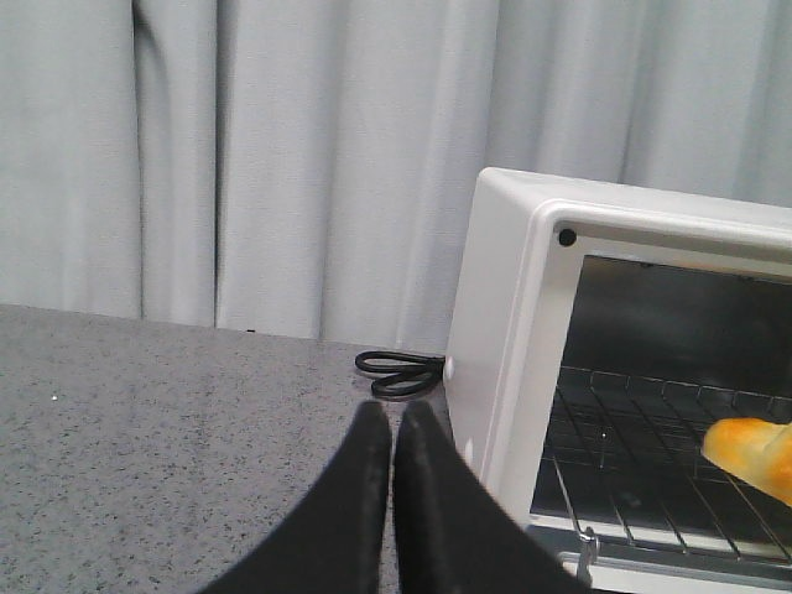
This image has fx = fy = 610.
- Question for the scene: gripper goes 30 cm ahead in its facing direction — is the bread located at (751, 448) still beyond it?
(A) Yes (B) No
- (B)
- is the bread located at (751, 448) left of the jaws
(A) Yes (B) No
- (B)
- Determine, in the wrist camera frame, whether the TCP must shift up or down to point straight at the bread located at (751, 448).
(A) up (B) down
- (B)
